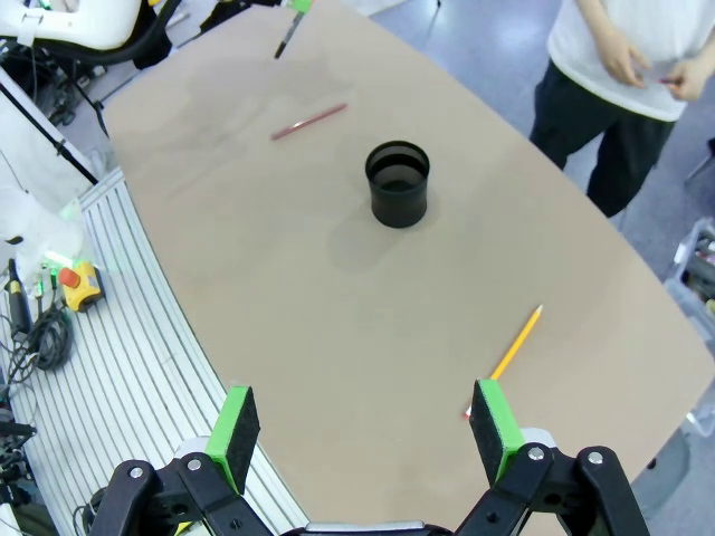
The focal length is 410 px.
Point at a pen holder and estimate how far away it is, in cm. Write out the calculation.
Pixel: (398, 166)
Edge pixels: (397, 141), (397, 227)
Apparent size = 227 - 141 = 86 px
Actual size ≈ 12.0 cm
Distance from the camera = focal length * actual size / apparent size = 410 * 12.0 / 86 = 57.2 cm
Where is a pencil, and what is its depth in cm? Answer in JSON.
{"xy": [530, 324], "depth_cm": 50.7}
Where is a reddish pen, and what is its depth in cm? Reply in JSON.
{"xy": [329, 112], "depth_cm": 66.7}
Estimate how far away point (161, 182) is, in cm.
66.5
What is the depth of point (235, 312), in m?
0.567
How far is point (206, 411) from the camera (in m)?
0.658
